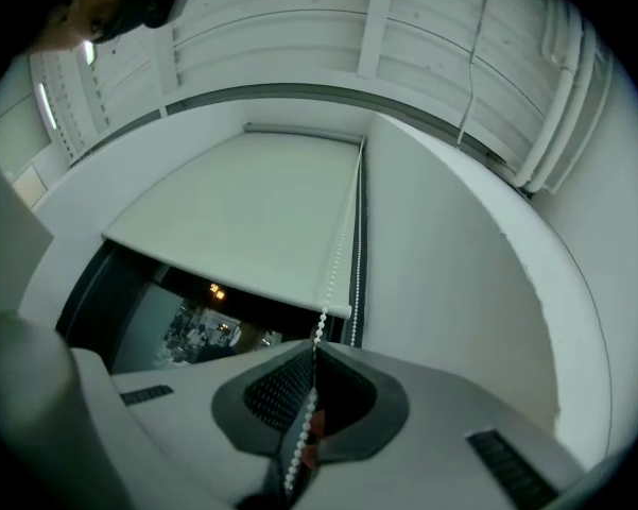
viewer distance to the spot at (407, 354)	127 mm.
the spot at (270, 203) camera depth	395 mm.
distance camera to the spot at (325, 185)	484 mm.
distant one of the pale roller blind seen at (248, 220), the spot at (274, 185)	The spot at (274, 185).
